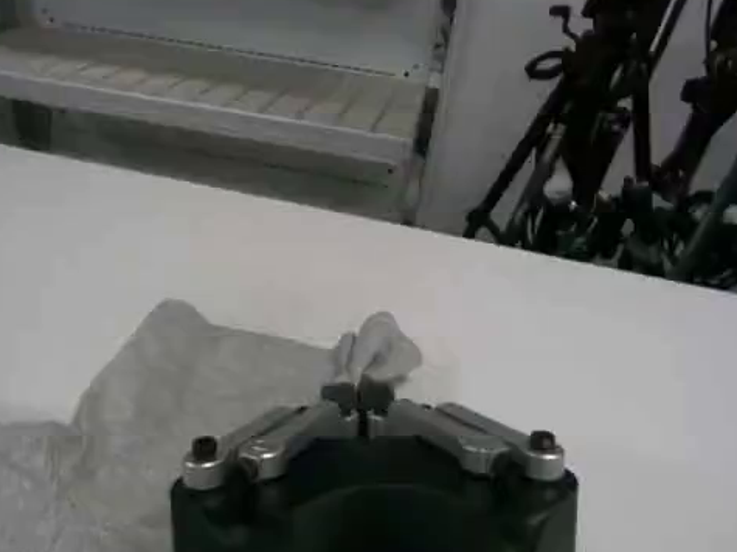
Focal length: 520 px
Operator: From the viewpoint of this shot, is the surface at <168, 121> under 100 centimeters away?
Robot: Yep
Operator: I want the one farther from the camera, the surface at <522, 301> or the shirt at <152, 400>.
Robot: The surface at <522, 301>
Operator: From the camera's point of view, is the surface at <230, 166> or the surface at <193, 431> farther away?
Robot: The surface at <230, 166>
